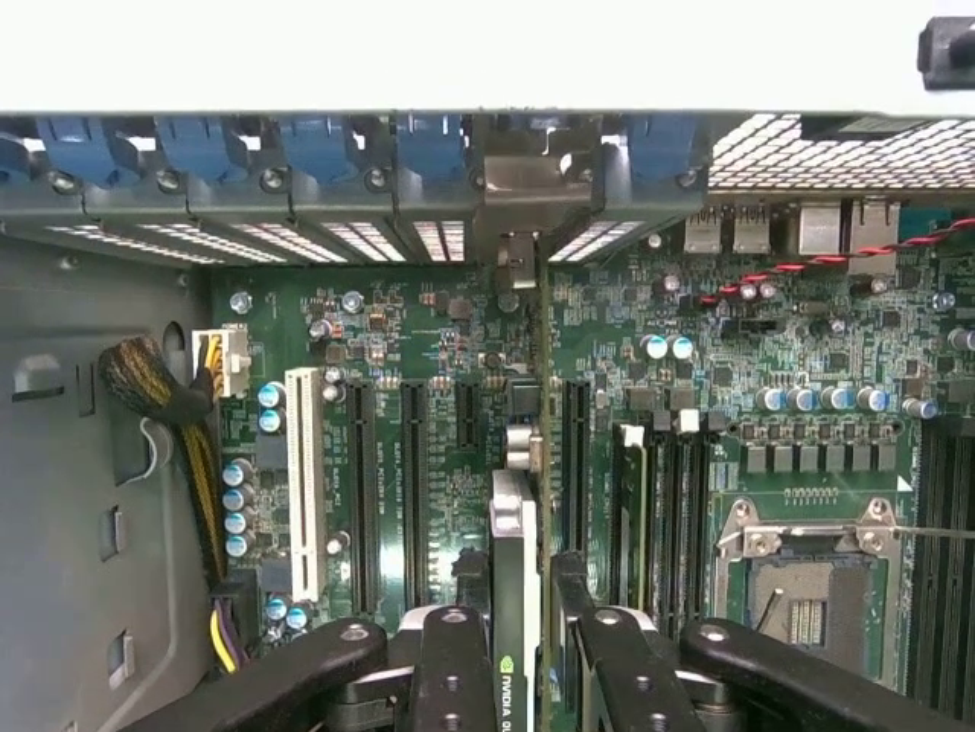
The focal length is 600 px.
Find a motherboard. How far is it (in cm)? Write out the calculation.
Location: (728, 471)
Edges: (221, 433), (921, 469)
Apparent span = sqrt((921 - 221)^2 + (469 - 433)^2) = 701 px
Real span: about 27.7 cm
Depth = focal length * real span / apparent span = 600 * 27.7 / 701 = 23.7 cm
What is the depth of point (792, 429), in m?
0.23
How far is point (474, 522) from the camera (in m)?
0.23
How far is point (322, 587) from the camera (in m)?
0.23
